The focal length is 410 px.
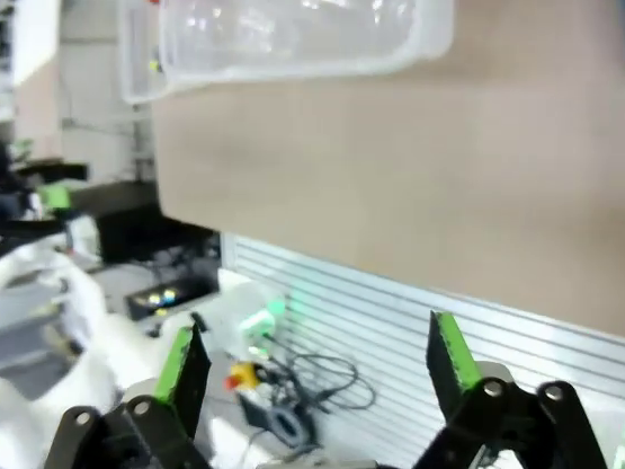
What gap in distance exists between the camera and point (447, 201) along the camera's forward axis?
48.0cm

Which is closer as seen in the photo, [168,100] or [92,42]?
[168,100]

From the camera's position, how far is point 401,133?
1.643ft

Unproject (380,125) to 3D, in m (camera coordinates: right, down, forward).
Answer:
(0.089, -0.142, 0.518)

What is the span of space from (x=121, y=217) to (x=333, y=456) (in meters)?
1.42

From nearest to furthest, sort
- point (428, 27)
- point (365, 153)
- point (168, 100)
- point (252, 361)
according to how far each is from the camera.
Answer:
point (428, 27) → point (365, 153) → point (168, 100) → point (252, 361)

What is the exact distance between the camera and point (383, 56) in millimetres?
489

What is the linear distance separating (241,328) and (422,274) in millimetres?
533

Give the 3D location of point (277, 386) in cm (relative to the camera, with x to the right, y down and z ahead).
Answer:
(-9.0, 39.4, 101.3)

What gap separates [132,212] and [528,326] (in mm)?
1750

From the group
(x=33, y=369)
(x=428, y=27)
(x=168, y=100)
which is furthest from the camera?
(x=33, y=369)

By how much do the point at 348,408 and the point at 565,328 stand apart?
536 millimetres

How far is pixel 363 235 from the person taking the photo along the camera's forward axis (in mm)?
577

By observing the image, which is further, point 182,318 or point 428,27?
point 182,318

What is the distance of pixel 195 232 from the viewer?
213.1 cm

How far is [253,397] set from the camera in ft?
3.55

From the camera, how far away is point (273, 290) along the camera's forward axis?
0.97 m

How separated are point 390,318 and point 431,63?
0.48 meters

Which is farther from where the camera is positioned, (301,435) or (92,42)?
(92,42)

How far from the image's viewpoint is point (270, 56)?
2.029 ft

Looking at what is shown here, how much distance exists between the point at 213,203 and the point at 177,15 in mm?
424

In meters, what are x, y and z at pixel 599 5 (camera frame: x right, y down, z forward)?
(0.300, -0.237, 0.300)

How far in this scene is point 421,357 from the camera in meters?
0.73
